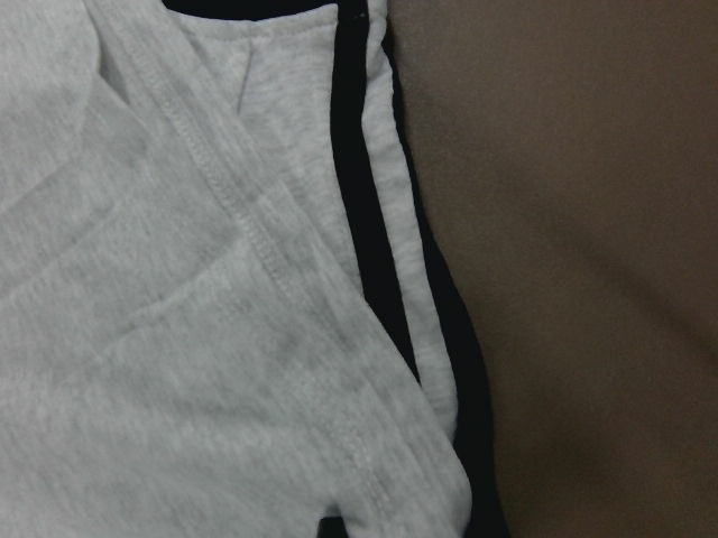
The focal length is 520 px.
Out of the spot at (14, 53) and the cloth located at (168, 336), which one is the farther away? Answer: It's the spot at (14, 53).
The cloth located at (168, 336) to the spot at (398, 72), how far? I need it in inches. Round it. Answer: Roughly 5 in.
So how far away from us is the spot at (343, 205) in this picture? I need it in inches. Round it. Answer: 7 in from the camera.
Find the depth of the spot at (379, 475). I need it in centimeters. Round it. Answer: Depth: 15 cm.
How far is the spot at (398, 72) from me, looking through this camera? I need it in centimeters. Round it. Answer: Looks like 17 cm.
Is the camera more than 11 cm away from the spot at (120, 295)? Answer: yes
